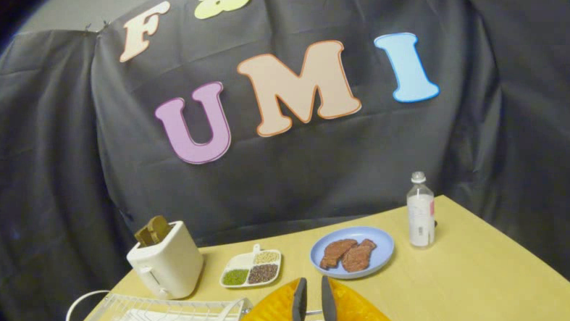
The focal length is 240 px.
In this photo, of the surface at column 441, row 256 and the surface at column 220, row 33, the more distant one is the surface at column 220, row 33.
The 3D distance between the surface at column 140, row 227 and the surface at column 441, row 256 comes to 123.9 cm.
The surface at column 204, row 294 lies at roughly 50.4 cm from the camera.
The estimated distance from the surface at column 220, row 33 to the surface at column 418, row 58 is 73.6 cm.
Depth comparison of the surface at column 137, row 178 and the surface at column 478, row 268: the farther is the surface at column 137, row 178.
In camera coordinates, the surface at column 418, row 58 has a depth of 67.6 cm.
